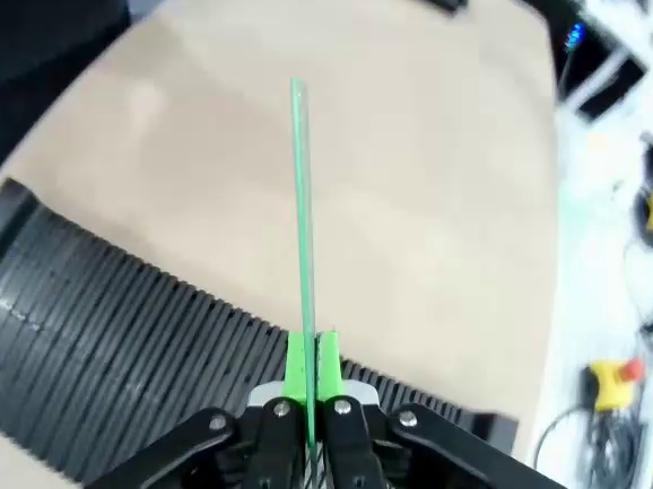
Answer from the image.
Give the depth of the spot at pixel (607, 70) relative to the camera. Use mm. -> Maybe 1518 mm.
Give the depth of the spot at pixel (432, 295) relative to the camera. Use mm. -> Maybe 379 mm.
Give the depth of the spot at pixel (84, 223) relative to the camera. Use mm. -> Maybe 311 mm.
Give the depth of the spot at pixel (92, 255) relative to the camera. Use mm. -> Maybe 281 mm.
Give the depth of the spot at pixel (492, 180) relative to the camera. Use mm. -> Maybe 468 mm.
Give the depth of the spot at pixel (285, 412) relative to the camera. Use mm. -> Maybe 105 mm.
